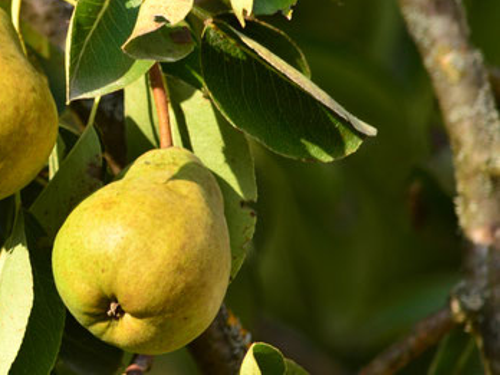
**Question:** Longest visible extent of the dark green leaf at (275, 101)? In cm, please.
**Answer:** Roughly 6.7 cm at its longest.

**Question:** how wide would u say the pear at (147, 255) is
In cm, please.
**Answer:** Maybe 6.0 cm.

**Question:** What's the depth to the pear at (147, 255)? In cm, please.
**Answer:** Approximately 57.5 cm.

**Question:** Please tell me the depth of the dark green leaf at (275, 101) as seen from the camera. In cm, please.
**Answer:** 62.7 cm, roughly.

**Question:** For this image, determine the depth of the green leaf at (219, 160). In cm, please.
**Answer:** The depth is 65.7 cm.

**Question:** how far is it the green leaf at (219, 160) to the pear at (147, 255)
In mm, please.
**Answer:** Best guess: 92 mm.

